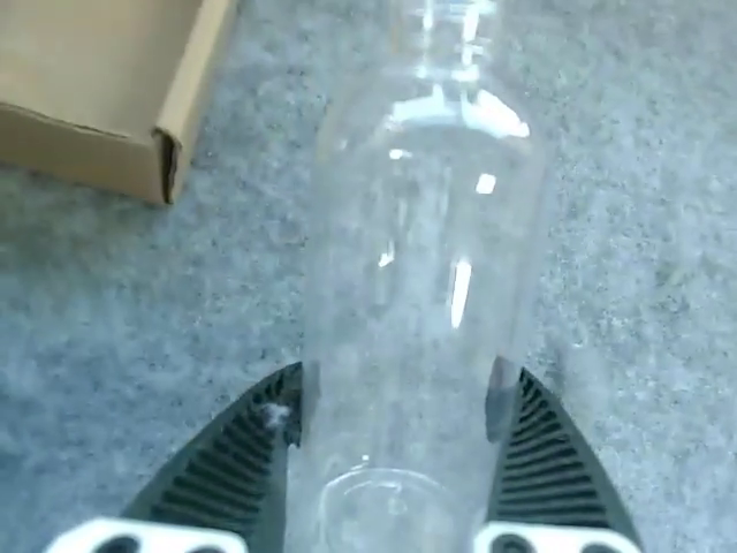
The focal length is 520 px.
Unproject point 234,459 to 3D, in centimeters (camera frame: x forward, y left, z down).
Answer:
(8.9, 2.5, 3.1)

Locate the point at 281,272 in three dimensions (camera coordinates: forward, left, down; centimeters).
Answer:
(16.0, 3.1, -0.1)

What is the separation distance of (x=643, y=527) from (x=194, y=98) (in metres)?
0.194

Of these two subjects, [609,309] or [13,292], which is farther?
[609,309]

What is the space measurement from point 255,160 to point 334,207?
0.103 ft

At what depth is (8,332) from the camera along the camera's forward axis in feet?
0.430

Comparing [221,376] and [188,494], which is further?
[221,376]

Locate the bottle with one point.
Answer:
[419, 264]

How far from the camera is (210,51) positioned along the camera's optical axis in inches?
5.00

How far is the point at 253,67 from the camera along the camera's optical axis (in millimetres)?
177

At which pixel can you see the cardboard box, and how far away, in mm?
[103, 68], 158 mm

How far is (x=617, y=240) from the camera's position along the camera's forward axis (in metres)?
0.213

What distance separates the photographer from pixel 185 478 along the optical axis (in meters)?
0.082

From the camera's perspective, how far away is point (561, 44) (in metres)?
0.237

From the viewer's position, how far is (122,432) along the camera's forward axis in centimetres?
13.3

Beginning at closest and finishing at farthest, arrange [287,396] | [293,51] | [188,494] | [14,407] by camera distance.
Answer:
[188,494]
[287,396]
[14,407]
[293,51]

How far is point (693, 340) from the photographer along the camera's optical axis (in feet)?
0.693

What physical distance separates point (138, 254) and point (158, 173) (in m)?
0.028

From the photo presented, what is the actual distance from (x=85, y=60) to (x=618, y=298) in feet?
0.664
